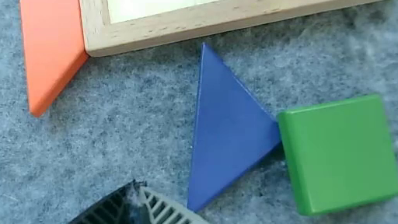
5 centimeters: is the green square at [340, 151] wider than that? no
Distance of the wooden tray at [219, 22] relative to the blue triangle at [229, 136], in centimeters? 4.4 centimeters
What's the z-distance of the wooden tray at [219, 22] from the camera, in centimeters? 13.3 centimeters
